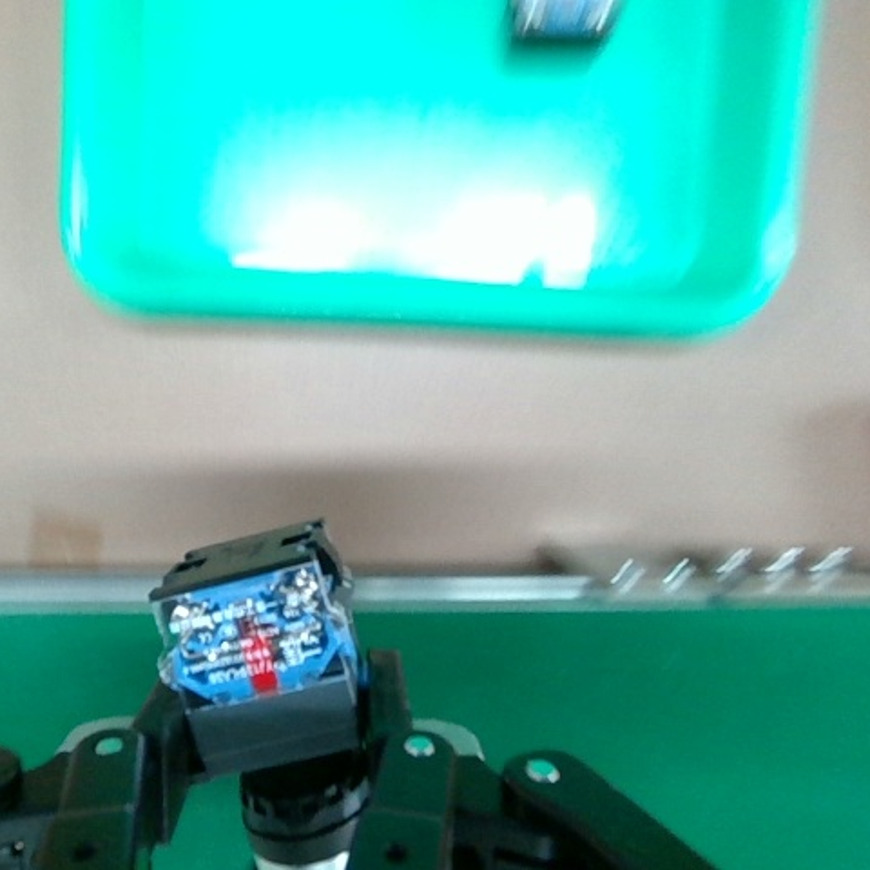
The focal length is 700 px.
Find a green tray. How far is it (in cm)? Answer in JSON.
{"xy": [280, 158], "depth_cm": 26.3}
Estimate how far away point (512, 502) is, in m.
0.27
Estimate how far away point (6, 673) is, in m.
0.21
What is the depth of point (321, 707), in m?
0.13
